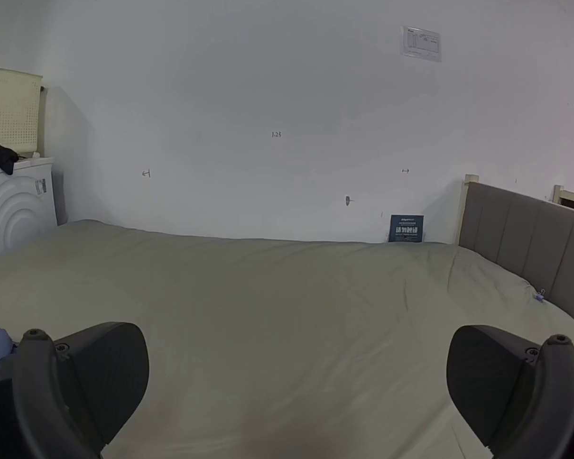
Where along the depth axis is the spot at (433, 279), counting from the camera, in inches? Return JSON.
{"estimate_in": 31.7}

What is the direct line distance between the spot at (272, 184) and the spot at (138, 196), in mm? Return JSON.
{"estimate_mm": 687}

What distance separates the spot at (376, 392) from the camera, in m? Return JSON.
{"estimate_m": 0.422}

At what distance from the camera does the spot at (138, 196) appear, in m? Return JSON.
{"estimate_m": 1.228}

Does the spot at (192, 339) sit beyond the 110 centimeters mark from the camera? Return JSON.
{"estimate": false}

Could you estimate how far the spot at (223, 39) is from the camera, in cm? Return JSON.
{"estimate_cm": 99.9}

